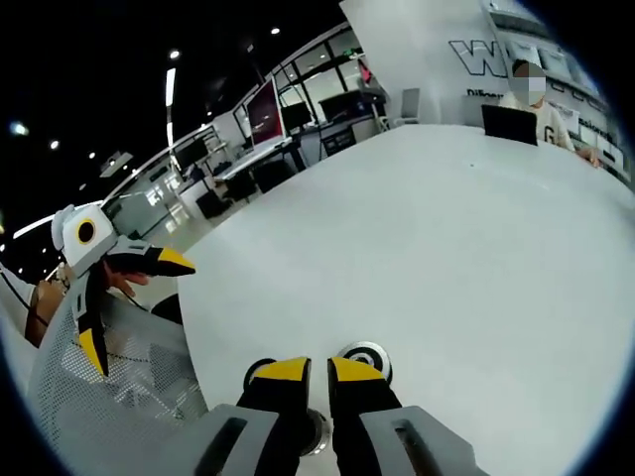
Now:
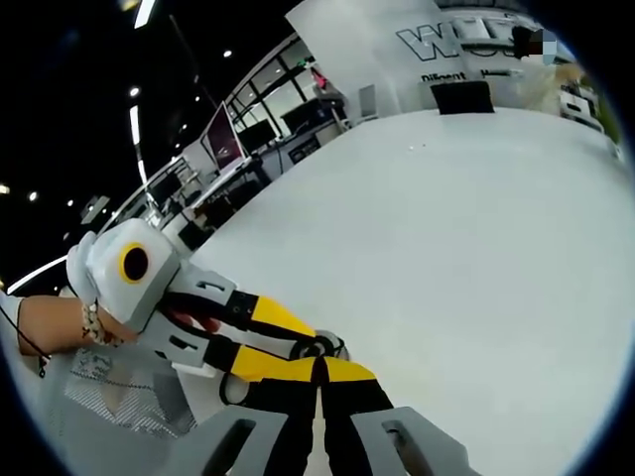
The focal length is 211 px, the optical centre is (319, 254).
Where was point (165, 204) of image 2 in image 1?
[187, 169]
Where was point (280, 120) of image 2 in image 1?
[317, 105]
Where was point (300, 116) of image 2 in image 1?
[338, 105]
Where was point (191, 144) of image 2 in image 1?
[224, 114]
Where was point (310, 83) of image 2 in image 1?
[353, 74]
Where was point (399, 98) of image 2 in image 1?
[441, 107]
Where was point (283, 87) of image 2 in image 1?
[325, 73]
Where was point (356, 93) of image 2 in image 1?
[399, 93]
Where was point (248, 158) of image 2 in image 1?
[288, 138]
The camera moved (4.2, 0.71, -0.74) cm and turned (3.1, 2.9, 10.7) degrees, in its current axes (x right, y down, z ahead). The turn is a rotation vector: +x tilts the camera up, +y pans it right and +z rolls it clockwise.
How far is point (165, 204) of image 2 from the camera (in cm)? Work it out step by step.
In image 1: (187, 169)
Lens distortion: too large to triangulate
Depth by eye ≈ 279.9 cm
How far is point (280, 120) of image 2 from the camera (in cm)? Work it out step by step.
In image 1: (317, 105)
Lens distortion: too large to triangulate
Depth by eye ≈ 337.0 cm
